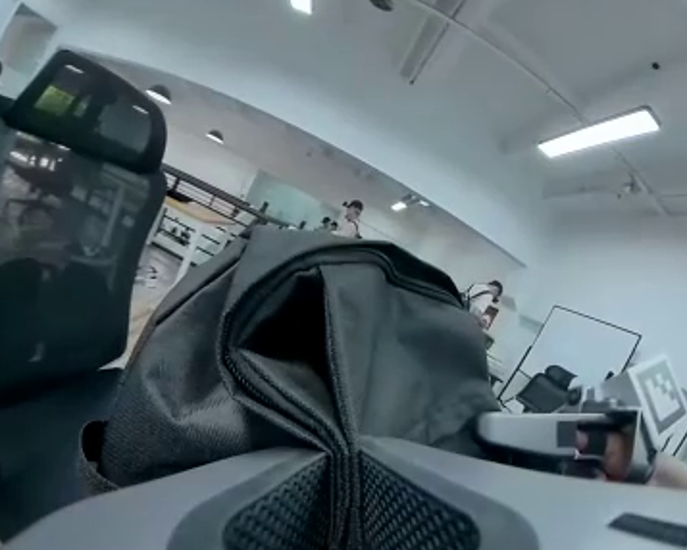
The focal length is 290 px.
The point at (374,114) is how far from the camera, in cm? About 334 cm.
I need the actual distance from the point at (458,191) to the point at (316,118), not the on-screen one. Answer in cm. About 197 cm.
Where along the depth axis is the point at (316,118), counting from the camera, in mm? About 3286 mm.
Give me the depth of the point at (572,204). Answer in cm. About 337 cm.
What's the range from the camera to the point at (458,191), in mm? About 3525 mm.
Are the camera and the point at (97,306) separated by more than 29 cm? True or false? True.
